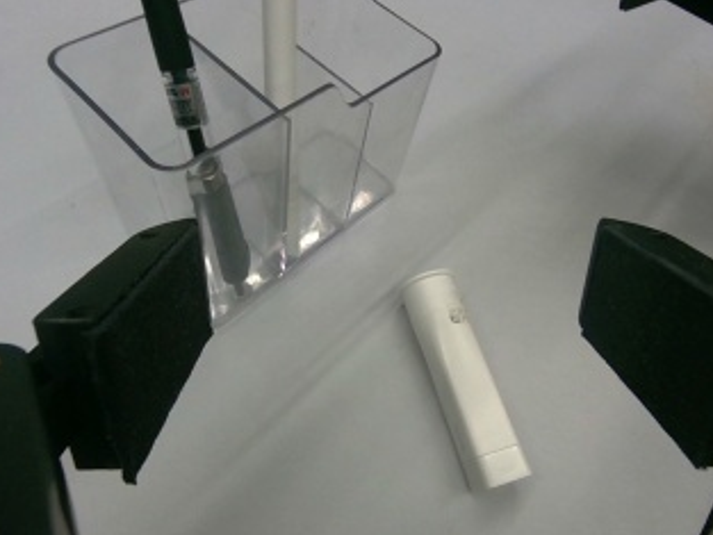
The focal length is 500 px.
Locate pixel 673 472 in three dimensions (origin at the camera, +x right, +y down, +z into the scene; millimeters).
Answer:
(136, 88, 209)

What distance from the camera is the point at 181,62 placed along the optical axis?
163mm

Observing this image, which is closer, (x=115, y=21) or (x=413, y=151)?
(x=413, y=151)

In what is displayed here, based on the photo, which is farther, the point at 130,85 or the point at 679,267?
the point at 130,85

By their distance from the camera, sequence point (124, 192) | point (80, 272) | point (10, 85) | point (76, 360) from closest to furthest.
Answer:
point (76, 360)
point (124, 192)
point (80, 272)
point (10, 85)

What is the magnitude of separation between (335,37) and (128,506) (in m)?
0.213

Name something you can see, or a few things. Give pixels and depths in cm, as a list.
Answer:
- white pen cap (465, 394): 19.4 cm

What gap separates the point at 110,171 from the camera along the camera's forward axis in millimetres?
166

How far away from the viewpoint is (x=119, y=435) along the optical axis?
7.2 cm

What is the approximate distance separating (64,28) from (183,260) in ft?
0.979

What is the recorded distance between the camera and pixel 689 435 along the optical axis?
77 millimetres

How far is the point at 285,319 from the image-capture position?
224 millimetres

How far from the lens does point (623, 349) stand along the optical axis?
0.301ft

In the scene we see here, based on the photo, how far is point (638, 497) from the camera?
0.202 metres

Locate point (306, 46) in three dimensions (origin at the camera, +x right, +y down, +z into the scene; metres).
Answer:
(-0.023, -0.102, 0.227)

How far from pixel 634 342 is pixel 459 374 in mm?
113

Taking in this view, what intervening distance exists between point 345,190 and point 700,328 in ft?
0.528

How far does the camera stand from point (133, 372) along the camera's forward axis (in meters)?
0.075
